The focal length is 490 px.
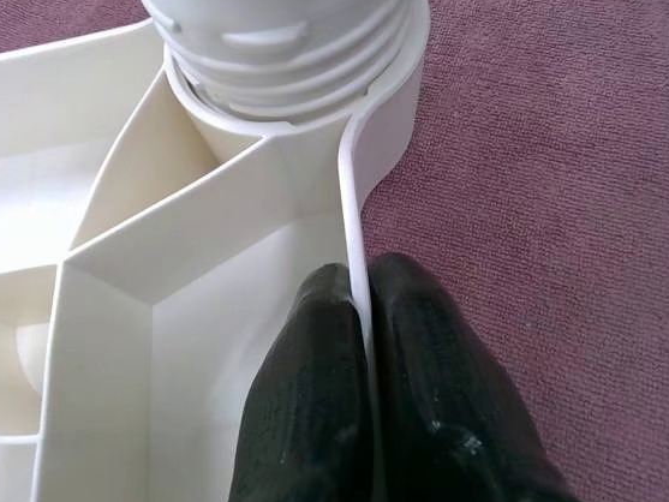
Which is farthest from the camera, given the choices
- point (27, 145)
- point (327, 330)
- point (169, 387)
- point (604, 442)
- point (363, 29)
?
point (27, 145)

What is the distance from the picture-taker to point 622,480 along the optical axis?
0.352 feet

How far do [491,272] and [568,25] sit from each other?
0.284 ft

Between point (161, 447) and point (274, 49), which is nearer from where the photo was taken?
point (274, 49)

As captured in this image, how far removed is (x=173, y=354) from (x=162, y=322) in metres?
0.011

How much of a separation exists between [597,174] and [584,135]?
0.013 metres

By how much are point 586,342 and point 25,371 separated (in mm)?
156

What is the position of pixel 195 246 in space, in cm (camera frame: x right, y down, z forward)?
(-3.8, -0.1, 13.3)

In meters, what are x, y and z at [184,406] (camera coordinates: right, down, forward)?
(-0.042, 0.043, 0.134)

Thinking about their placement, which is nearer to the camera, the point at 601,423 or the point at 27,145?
the point at 601,423

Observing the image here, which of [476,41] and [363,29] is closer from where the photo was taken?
[363,29]

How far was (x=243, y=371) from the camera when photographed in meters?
0.133

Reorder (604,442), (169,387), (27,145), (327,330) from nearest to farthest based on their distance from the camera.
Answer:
(327,330)
(604,442)
(169,387)
(27,145)

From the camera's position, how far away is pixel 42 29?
0.197 meters

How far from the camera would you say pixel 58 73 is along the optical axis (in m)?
0.150

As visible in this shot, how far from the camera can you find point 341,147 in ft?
0.342

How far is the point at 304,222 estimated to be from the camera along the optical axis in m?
0.142

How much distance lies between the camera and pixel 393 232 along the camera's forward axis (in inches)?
5.35

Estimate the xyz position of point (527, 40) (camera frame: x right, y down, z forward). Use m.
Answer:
(0.061, -0.067, 0.153)

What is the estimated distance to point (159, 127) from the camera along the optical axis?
0.133 meters

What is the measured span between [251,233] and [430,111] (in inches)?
2.58

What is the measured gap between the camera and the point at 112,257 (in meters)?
0.124

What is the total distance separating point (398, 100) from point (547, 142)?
0.168ft
